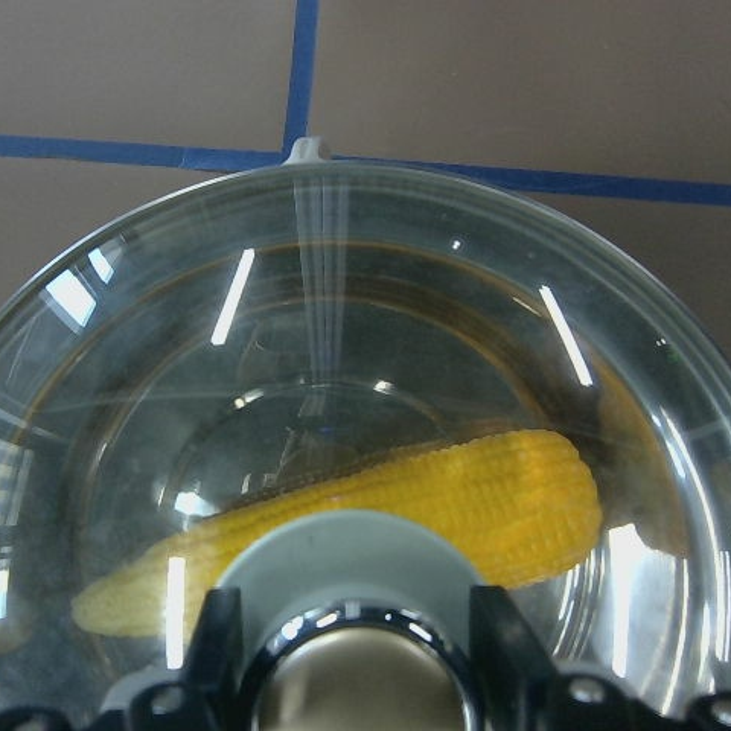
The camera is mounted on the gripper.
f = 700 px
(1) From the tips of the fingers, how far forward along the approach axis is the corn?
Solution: around 6.4cm
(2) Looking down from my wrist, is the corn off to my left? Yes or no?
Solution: no
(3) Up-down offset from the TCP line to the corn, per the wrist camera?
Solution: up by 1.2cm
